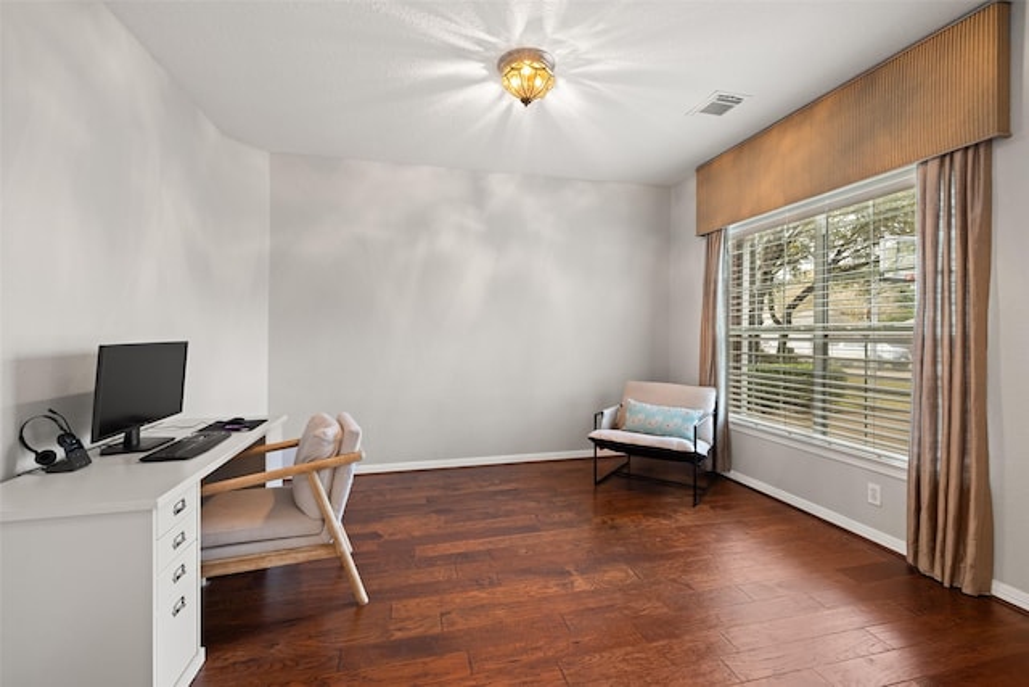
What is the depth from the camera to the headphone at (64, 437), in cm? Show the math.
Edge pixels: (31, 416), (72, 472)
Actual size across the line of sight ≈ 25.9 cm
Size in pixels = √((72 − 31)² + (472 − 416)²) = 69 px
Focal length ≈ 480 px
Depth = focal length × actual size / size in pixels = 480 × 25.9 / 69 = 180.2 cm
